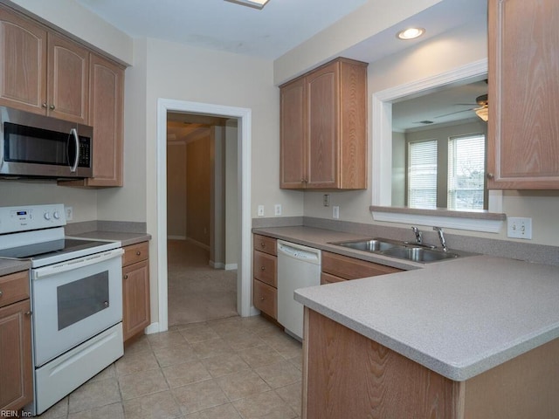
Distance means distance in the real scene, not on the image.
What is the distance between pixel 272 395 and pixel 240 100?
2.57 m

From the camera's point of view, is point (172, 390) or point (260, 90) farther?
point (260, 90)

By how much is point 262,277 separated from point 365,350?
7.76 feet

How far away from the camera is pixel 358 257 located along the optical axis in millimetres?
2236

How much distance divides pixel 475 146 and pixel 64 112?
6382 millimetres

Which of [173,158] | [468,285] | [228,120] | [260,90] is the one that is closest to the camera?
[468,285]

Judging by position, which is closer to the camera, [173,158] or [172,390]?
[172,390]

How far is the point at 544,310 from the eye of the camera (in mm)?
1100

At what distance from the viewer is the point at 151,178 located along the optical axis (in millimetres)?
3045

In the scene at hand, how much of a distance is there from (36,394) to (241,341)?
144 centimetres

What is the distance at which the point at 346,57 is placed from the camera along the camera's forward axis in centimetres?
284

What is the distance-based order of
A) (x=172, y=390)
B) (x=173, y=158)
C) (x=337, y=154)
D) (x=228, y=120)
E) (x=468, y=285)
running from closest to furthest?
(x=468, y=285) → (x=172, y=390) → (x=337, y=154) → (x=228, y=120) → (x=173, y=158)

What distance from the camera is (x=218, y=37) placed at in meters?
3.04

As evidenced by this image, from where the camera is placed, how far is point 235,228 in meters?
5.52

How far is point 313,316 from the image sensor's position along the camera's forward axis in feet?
4.22

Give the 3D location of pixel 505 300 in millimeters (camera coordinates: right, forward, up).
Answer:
(762, 1198, -308)

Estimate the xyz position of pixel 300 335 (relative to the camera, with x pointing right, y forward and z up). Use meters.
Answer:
(0.17, 2.79, -0.99)

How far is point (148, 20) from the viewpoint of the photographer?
2730mm

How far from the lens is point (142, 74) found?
3029 millimetres

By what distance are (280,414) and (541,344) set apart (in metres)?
1.48

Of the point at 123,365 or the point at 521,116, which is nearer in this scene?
the point at 521,116

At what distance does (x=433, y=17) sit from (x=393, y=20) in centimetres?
24

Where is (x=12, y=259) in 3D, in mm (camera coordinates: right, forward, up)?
(-1436, 1910, -270)
